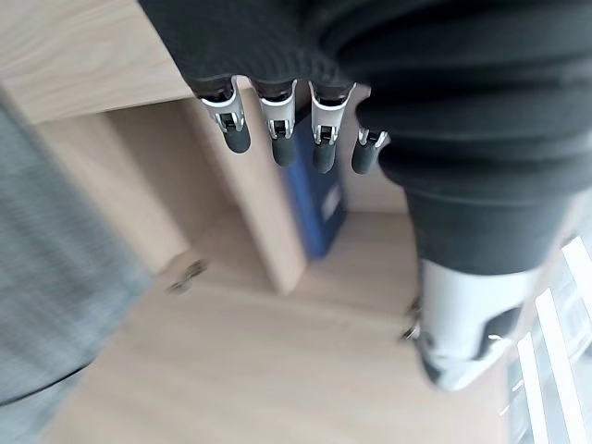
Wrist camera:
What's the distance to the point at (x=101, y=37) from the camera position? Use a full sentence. In this image, the depth of the point at (x=101, y=37) is roughly 34.3 centimetres.
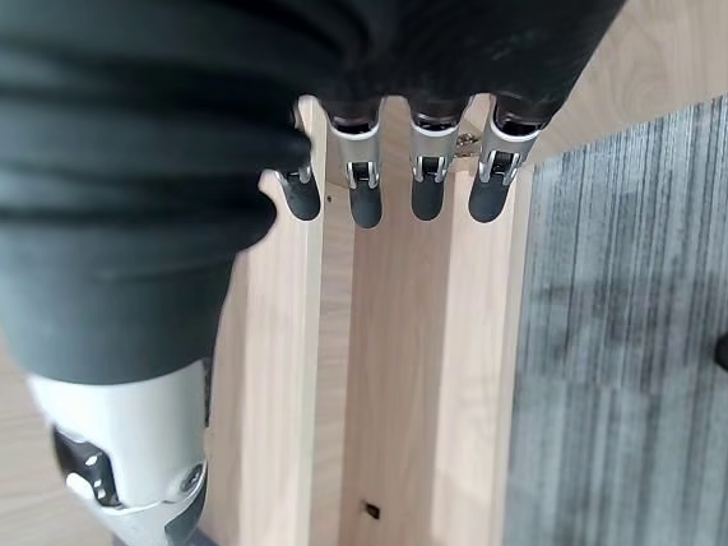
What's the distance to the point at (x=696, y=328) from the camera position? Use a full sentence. In this image, the depth of the point at (x=696, y=328) is roughly 54.5 centimetres.
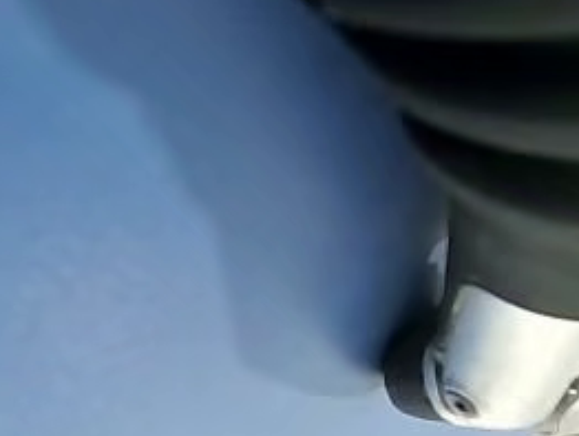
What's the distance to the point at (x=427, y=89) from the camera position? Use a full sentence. In this image, the depth of the point at (x=427, y=89) is roughly 7.4 centimetres.
